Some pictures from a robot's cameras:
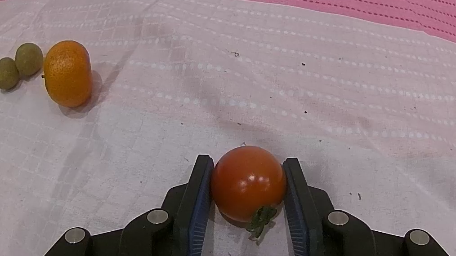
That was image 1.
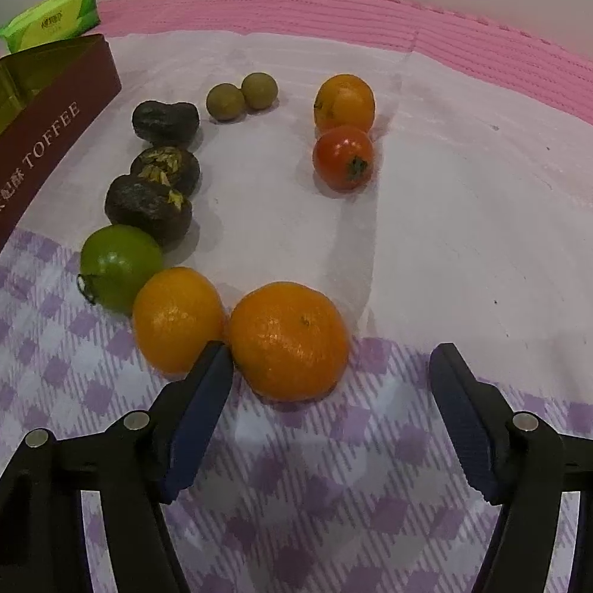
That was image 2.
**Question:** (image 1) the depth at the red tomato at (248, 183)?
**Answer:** 9.8 cm

